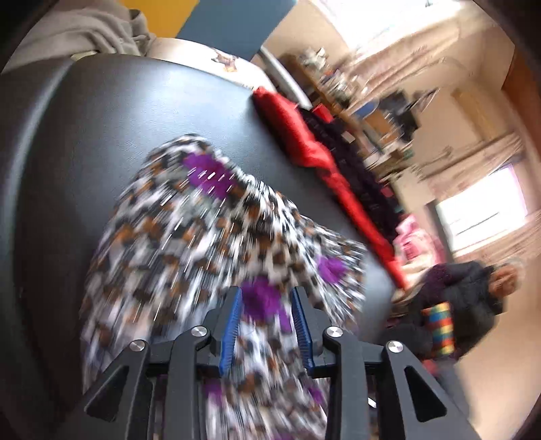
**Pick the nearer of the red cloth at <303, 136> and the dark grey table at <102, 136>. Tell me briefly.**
the dark grey table

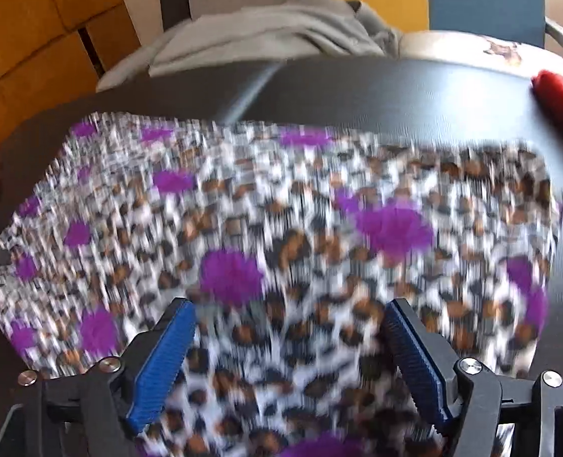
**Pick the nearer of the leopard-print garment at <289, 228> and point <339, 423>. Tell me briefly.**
point <339, 423>

